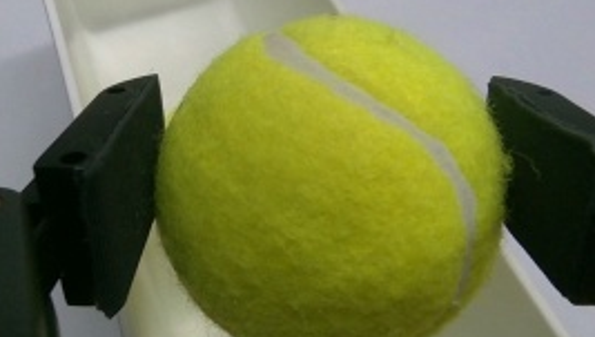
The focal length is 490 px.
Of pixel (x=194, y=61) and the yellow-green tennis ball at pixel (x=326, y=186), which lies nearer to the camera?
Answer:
Going with the yellow-green tennis ball at pixel (x=326, y=186).
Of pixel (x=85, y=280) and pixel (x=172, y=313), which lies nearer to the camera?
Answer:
Going with pixel (x=85, y=280).
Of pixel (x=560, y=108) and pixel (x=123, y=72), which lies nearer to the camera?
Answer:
Going with pixel (x=560, y=108).
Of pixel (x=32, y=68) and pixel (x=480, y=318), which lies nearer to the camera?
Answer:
Going with pixel (x=480, y=318).
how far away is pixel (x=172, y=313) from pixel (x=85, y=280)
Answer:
Roughly 140 mm.
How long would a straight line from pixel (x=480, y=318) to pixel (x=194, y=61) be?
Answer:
~198 mm
